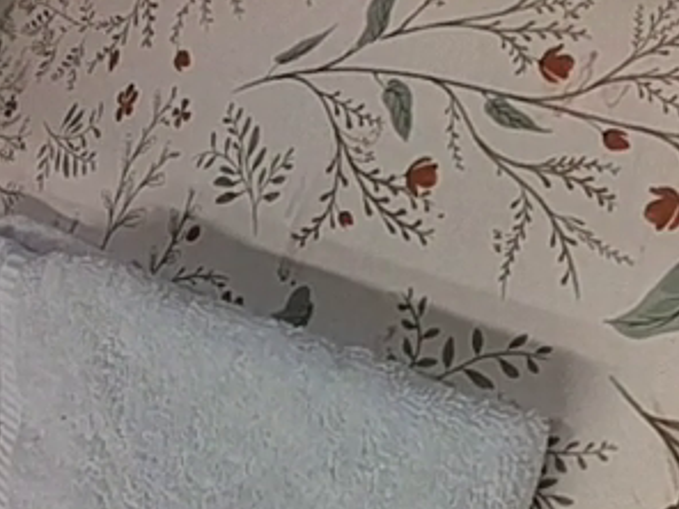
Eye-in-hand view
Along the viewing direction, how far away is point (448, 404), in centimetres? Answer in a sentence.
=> In this image, the depth of point (448, 404) is roughly 19.2 cm.
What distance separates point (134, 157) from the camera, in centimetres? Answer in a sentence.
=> The camera sees point (134, 157) at a depth of 33.9 cm.
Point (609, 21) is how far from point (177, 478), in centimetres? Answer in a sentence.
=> The vector from point (177, 478) to point (609, 21) has a length of 20.4 cm.
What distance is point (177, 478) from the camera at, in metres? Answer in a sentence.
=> Point (177, 478) lies at roughly 0.262 m from the camera.
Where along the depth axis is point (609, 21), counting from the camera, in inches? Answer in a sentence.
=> Point (609, 21) is at a depth of 8.3 in.
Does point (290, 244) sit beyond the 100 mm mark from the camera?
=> Yes
